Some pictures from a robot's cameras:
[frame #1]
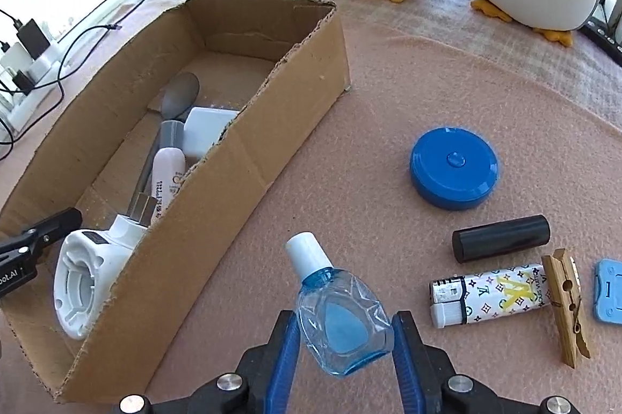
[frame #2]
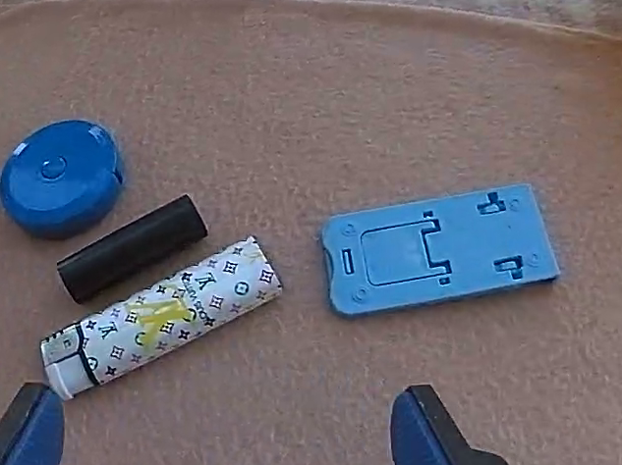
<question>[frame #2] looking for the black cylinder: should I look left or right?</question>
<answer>left</answer>
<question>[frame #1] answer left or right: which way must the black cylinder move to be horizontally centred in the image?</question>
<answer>left</answer>
